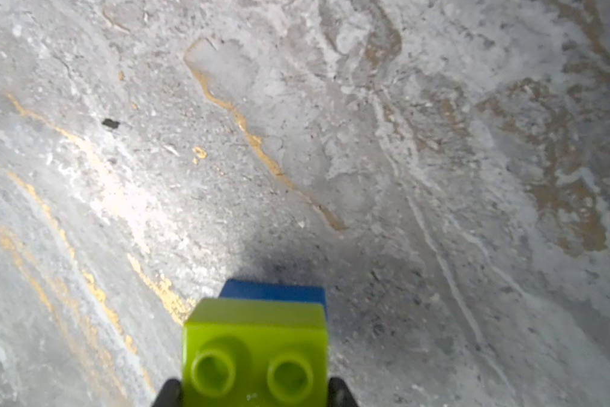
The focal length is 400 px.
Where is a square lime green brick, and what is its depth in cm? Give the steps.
Location: (253, 344)
Edge pixels: (183, 390), (326, 394)
Size in pixels = sqrt((326 - 183)^2 + (394 - 390)^2) = 143 px
Physical size: about 3.0 cm
Depth = focal length * physical size / size in pixels = 400 * 3.0 / 143 = 8.4 cm
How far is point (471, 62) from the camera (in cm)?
11.1
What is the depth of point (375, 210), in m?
0.119
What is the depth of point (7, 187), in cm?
13.4
